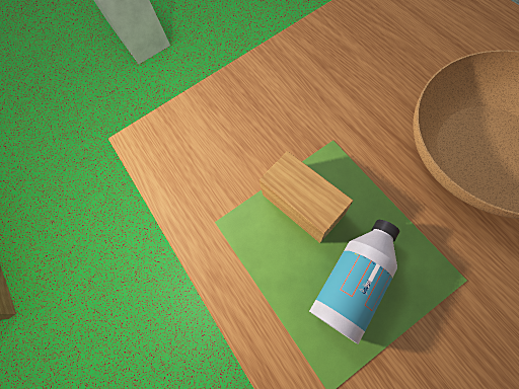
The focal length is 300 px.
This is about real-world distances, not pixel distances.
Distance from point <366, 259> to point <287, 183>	129 millimetres
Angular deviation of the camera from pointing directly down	21°
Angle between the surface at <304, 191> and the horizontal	0°
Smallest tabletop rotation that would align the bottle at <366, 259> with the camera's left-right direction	56°
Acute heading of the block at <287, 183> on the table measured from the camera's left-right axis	43°
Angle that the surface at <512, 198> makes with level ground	26°
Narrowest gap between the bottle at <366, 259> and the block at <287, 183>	27 millimetres
